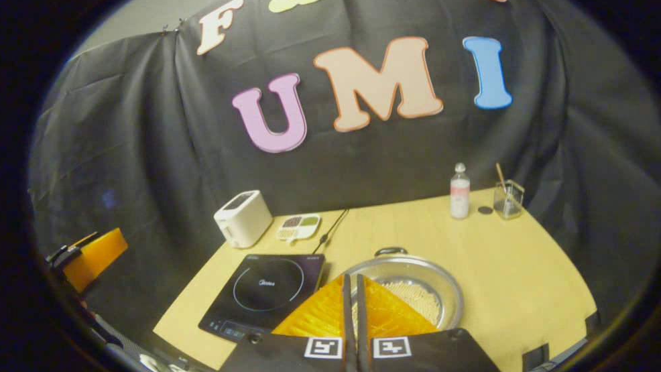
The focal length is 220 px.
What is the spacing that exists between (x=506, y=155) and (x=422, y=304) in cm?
65.7

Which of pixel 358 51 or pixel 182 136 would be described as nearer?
pixel 358 51

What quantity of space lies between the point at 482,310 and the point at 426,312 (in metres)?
0.119

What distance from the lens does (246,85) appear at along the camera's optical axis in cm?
66.6

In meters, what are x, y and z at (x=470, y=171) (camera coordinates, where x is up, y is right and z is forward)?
(0.064, 0.510, 0.664)

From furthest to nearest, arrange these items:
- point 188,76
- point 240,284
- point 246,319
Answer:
point 188,76, point 240,284, point 246,319

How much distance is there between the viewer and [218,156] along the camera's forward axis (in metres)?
0.788

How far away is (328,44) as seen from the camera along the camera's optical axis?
22.38 inches

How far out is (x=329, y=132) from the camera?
0.711 m

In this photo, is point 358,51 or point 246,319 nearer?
point 246,319

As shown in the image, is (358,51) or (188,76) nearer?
(358,51)

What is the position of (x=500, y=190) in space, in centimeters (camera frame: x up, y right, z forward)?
(-1.4, 52.9, 52.0)

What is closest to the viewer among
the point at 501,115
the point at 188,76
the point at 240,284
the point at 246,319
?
the point at 246,319

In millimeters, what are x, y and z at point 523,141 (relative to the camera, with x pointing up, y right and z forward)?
(193, 700, 536)

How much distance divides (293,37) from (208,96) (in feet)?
1.320

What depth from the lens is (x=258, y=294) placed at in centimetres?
43.0

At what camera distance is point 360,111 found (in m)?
0.652

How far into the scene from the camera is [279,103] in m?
0.694

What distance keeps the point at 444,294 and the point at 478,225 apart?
1.042 feet

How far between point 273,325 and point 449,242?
498 millimetres

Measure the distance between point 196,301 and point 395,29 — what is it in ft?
3.768

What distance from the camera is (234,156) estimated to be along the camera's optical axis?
31.09 inches

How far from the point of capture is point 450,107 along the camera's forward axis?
1.890 feet
